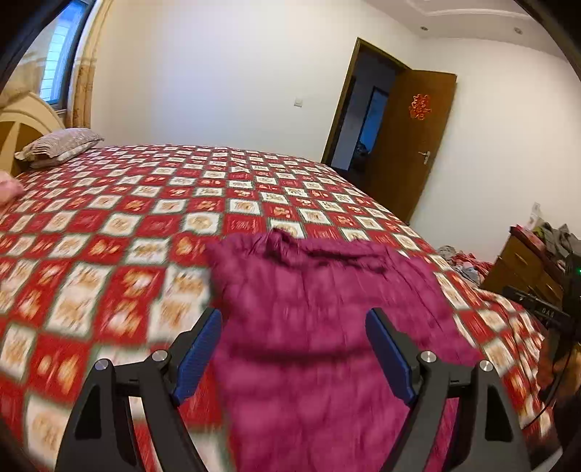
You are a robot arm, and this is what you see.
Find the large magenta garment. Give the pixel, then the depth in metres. column 320, row 298, 0.3 meters
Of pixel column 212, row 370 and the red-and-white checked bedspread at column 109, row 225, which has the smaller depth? pixel column 212, row 370
